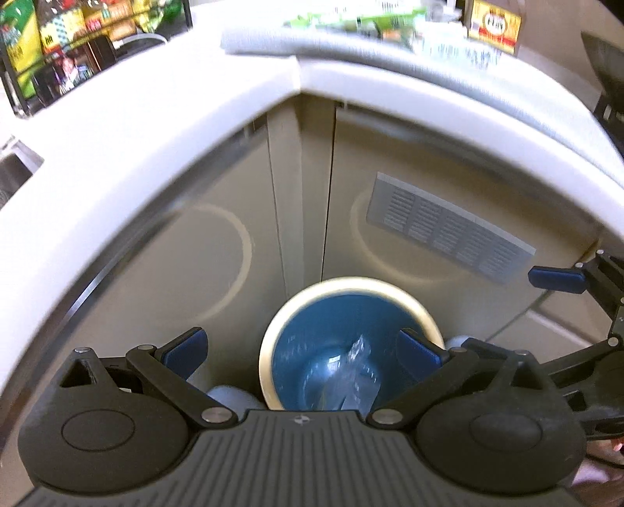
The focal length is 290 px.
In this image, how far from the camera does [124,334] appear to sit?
0.689 feet

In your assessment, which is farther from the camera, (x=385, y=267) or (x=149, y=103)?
(x=385, y=267)

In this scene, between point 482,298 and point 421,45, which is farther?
point 482,298

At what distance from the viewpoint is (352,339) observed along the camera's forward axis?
60.5cm

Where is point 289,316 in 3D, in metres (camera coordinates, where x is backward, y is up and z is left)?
(-0.449, -0.088, 0.024)

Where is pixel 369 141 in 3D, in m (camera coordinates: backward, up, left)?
(-0.314, 0.139, -0.076)

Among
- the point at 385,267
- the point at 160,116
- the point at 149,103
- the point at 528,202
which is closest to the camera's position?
the point at 160,116

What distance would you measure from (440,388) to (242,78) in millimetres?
256

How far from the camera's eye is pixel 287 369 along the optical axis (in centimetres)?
53.1

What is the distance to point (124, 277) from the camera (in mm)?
193

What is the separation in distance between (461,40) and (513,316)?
43.6 centimetres

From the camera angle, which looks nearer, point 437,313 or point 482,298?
point 482,298

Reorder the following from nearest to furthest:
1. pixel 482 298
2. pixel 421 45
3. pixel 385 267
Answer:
pixel 421 45, pixel 482 298, pixel 385 267

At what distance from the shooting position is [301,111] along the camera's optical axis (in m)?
0.326

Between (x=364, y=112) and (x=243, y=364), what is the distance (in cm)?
45.3

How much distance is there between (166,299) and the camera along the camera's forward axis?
249 millimetres

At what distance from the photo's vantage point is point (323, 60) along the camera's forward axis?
24.3 cm

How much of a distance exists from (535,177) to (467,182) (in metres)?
0.084

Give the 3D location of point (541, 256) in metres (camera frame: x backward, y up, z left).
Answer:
(-0.277, 0.006, -0.301)

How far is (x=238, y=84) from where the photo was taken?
0.667 feet

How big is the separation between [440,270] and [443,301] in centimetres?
7.9

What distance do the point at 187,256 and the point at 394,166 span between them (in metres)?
0.251

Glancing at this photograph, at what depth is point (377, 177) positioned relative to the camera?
13.69 inches
